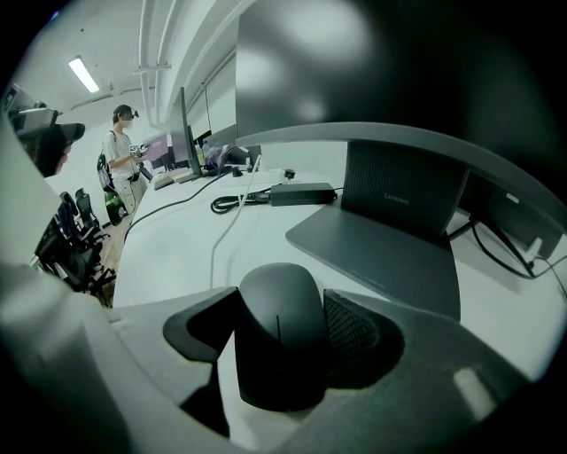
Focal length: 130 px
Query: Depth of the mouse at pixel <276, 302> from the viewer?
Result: Approximately 0.078 m.
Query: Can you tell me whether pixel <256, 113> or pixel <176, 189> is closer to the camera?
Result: Pixel <256, 113>.
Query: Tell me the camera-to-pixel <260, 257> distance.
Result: Approximately 0.159 m.
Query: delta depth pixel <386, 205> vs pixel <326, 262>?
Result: Approximately 0.035 m.
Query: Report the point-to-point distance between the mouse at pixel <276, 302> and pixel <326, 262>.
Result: Approximately 0.078 m.
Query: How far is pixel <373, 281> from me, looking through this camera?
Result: Approximately 0.108 m.
